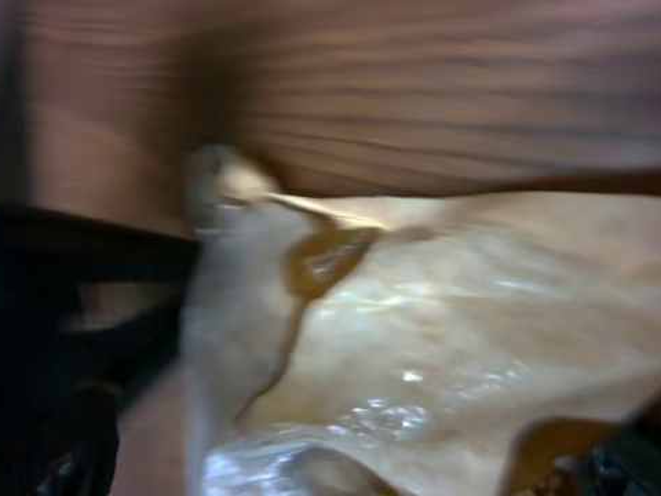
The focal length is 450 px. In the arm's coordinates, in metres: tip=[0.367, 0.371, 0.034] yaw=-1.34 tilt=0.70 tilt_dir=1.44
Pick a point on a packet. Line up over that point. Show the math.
Packet: pixel (468, 317)
Spot straight below the gripper: (421, 362)
Error right in the picture ≈ 0.011 m
Error up in the picture ≈ 0.015 m
Picture right, in the arm's axes = (cos(yaw), sin(yaw)) = (cos(-1.34), sin(-1.34)) = (0.229, -0.973)
Picture up, in the arm's axes = (-sin(yaw), cos(yaw)) = (0.973, 0.229)
Move = error right × picture right + error up × picture up = 0.011 × (0.229, -0.973) + 0.015 × (0.973, 0.229) = (0.017, -0.007) m
Goal = tip + move = (0.367, 0.371) + (0.017, -0.007) = (0.384, 0.364) m
Distance to move = √(0.017² + (-0.007)²) = 0.018 m
Lined up before the move (within 0.02 m)? 0.018 < 0.02, so yes
